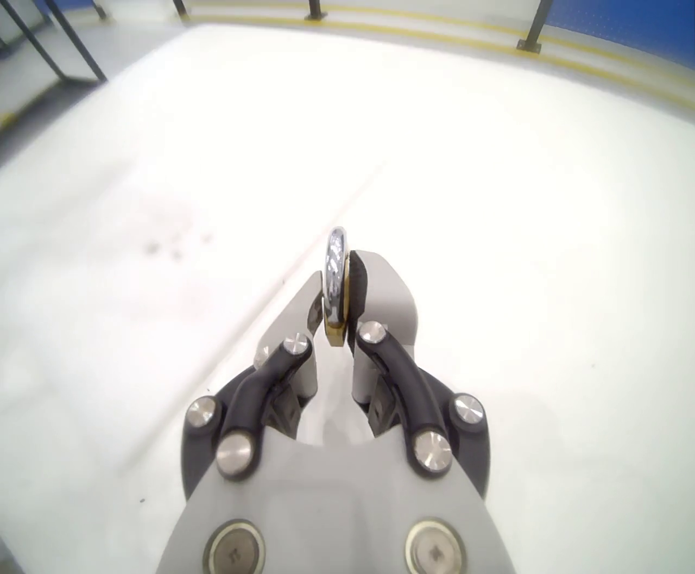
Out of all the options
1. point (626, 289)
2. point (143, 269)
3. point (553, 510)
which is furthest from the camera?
point (143, 269)

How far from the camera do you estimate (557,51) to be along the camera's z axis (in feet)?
4.26

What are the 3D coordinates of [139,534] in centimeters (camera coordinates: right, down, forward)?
(-11.0, 14.0, 12.8)

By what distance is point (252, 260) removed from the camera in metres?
0.20

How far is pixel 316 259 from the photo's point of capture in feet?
0.64

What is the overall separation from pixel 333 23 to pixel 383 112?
6.878ft

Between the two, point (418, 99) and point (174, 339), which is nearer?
point (174, 339)

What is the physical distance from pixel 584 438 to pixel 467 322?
0.09 meters

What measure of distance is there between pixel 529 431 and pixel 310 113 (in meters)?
0.33

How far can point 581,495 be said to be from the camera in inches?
4.80

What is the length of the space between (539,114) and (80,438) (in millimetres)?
458

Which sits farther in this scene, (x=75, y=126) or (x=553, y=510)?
(x=75, y=126)

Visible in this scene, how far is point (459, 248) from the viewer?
189 mm

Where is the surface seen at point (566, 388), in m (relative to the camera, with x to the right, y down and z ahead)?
(0.132, 0.065, 0.144)

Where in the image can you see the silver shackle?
[337,253]

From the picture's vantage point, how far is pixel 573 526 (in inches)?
4.59

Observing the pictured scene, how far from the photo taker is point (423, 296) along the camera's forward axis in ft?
0.58

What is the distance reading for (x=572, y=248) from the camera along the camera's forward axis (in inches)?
7.10
